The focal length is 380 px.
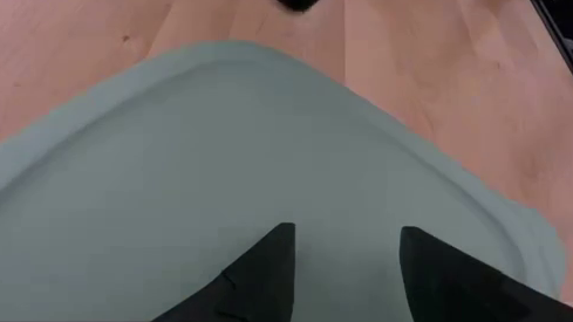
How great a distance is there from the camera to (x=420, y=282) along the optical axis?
0.09m

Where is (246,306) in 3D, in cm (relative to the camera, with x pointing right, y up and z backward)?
(-0.7, -2.4, -6.2)

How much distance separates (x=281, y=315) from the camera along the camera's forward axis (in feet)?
0.28

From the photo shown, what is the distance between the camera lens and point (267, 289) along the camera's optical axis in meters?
0.07

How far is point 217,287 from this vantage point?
0.07 m

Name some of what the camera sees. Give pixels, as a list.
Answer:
- lid [230,151]

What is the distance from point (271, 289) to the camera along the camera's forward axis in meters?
0.07

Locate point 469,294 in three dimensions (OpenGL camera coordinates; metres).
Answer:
(0.033, -0.024, -0.064)

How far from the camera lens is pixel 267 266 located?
78 mm

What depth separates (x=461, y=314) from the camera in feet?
0.22

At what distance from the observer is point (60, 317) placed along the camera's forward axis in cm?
13.0
